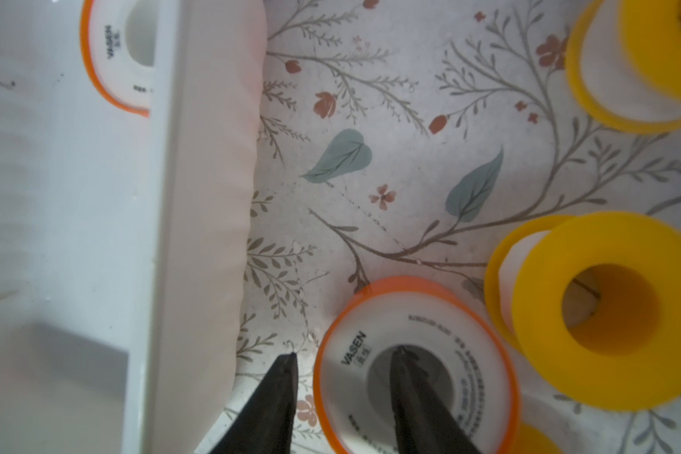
[request] Sideways move to line up with the plain yellow spool at (635,356), please. In cm, please.
[reply] Something like 9.0 centimeters right.
[request] Please tell me how far I should go up or down in the tool frame to center on the plain yellow spool at (635,356). In cm, please.
[reply] Move 1.8 centimeters up.
